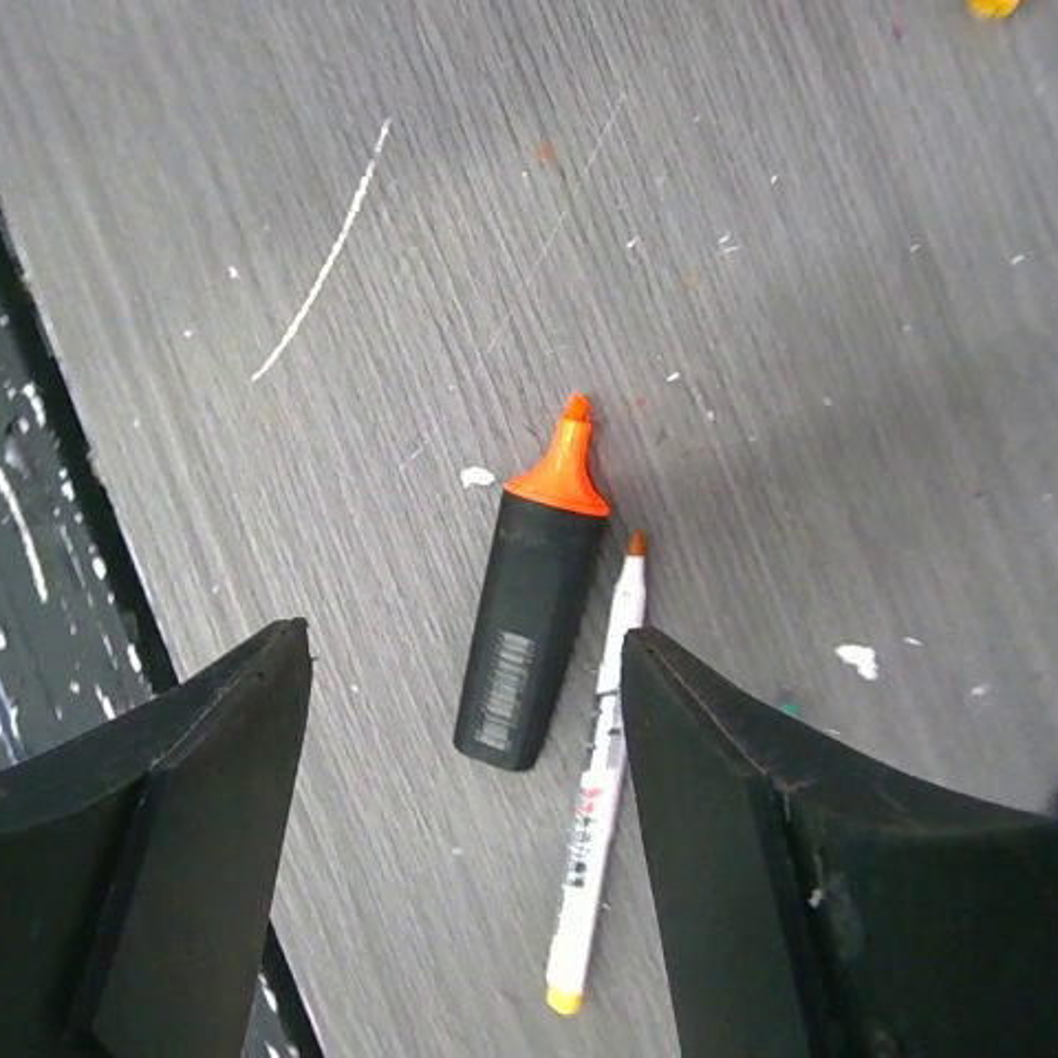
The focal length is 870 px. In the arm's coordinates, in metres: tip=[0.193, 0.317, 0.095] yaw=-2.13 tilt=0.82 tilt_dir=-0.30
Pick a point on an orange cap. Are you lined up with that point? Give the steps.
Orange cap: at (558, 483)
Going straight down, the gripper lands at: (541, 587)
Gap right in the picture ≈ 0.005 m
Gap up in the picture ≈ 0.026 m
Picture right, in the arm's axes = (cos(yaw), sin(yaw)) = (cos(-2.13), sin(-2.13)) = (-0.531, -0.848)
Picture up, in the arm's axes = (-sin(yaw), cos(yaw)) = (0.848, -0.531)
Move = gap right · picture right + gap up · picture up = 0.005 · (-0.531, -0.848) + 0.026 · (0.848, -0.531) = (0.019, -0.018) m
New position = tip + move = (0.193, 0.317) + (0.019, -0.018) = (0.212, 0.299) m
Length of the move = √(0.019² + (-0.018)²) = 0.026 m
Lined up (within 0.02 m)? 0.026 ≥ 0.02, so no
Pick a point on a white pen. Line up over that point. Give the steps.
White pen: at (598, 803)
Going straight down, the gripper lands at: (541, 587)
Gap right in the picture ≈ 0.014 m
Gap up in the picture ≈ -0.058 m
Picture right, in the arm's axes = (cos(yaw), sin(yaw)) = (cos(-2.13), sin(-2.13)) = (-0.531, -0.848)
Picture up, in the arm's axes = (-sin(yaw), cos(yaw)) = (0.848, -0.531)
Move = gap right · picture right + gap up · picture up = 0.014 · (-0.531, -0.848) + (-0.058) · (0.848, -0.531) = (-0.057, 0.019) m
New position = tip + move = (0.193, 0.317) + (-0.057, 0.019) = (0.136, 0.336) m
Length of the move = √((-0.057)² + 0.019²) = 0.060 m
Already lined up (within 0.02 m)? 0.060 ≥ 0.02, so no
